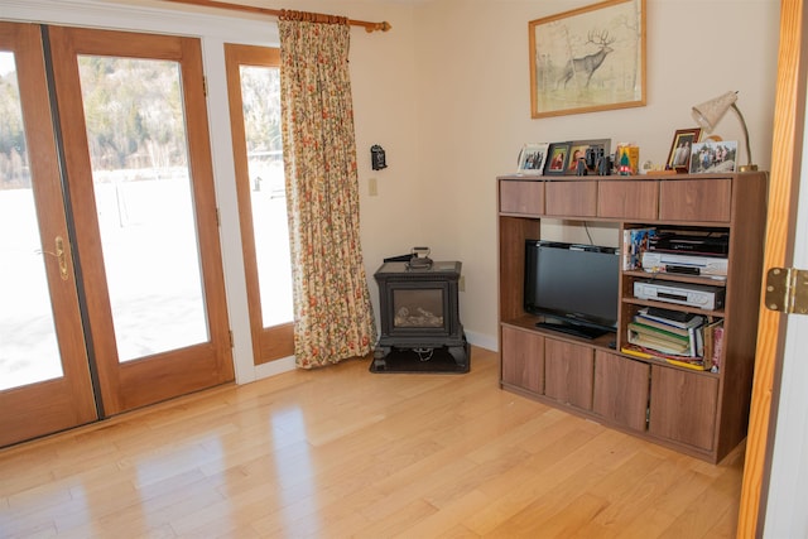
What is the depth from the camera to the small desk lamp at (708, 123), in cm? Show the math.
Edge pixels: (724, 93), (745, 171)
Physical span across the view: about 35.1 cm
Span in the image = sqrt((745 - 724)^2 + (171 - 93)^2) = 81 px
Focal length: about 550 px
Depth = focal length * physical span / span in the image = 550 * 35.1 / 81 = 238.3 cm
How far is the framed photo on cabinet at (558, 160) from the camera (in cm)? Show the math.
Edge pixels: (559, 142), (553, 175)
Physical span across the view: about 19.0 cm
Span in the image = sqrt((559 - 553)^2 + (175 - 142)^2) = 34 px
Depth = focal length * physical span / span in the image = 550 * 19.0 / 34 = 307.4 cm
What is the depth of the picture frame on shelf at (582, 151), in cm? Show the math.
Edge pixels: (568, 155), (610, 155)
Physical span across the view: about 22.8 cm
Span in the image = 610 - 568 = 42 px
Depth = focal length * physical span / span in the image = 550 * 22.8 / 42 = 298.6 cm
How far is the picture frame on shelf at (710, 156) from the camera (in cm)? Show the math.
Edge pixels: (690, 156), (737, 156)
Physical span across the view: about 20.9 cm
Span in the image = 737 - 690 = 47 px
Depth = focal length * physical span / span in the image = 550 * 20.9 / 47 = 244.6 cm
